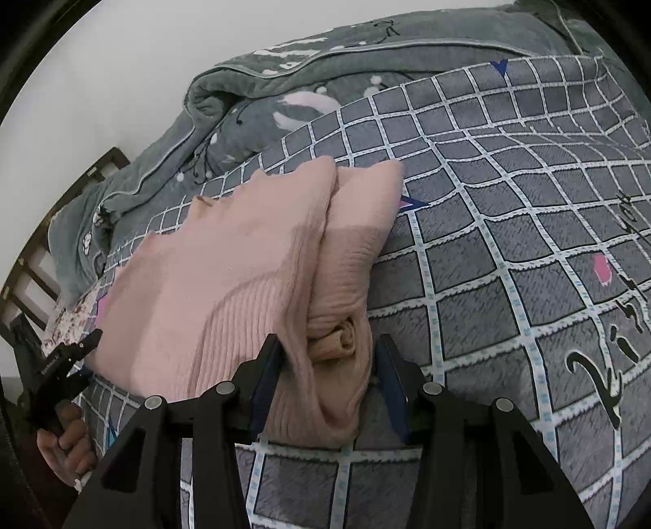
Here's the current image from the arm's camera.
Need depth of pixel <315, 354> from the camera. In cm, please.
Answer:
It's about 10.8 centimeters away.
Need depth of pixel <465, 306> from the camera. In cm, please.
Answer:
It's about 10.6 centimeters away.
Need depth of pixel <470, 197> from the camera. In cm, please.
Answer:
It's about 14.5 centimeters away.
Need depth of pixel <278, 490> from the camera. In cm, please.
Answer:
It's about 8.1 centimeters away.
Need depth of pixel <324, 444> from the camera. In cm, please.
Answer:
It's about 8.8 centimeters away.
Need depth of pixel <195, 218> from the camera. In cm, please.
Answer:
It's about 29.0 centimeters away.
